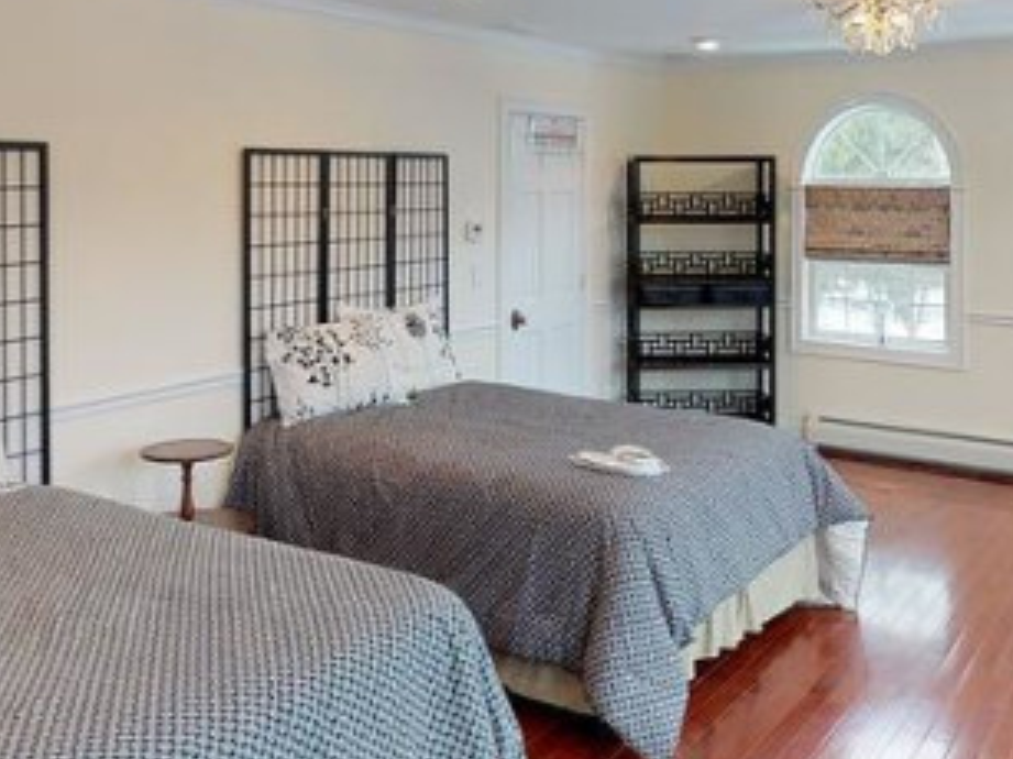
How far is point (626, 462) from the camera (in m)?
3.84
